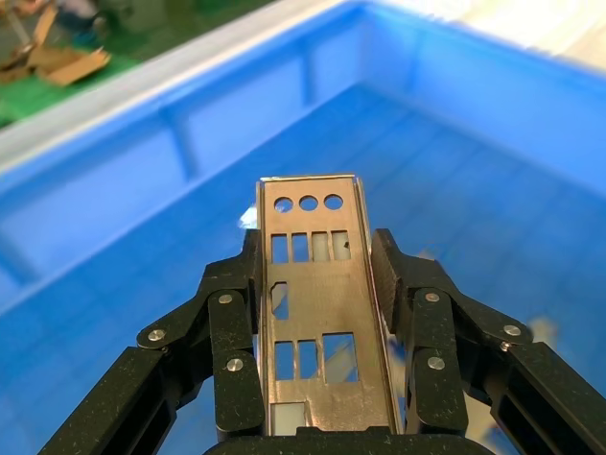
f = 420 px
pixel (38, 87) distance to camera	68 inches
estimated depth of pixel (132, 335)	9 inches
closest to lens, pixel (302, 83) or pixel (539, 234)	pixel (539, 234)
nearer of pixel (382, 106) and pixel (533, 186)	pixel (533, 186)
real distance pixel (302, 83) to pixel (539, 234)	8 inches
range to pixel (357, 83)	15 inches
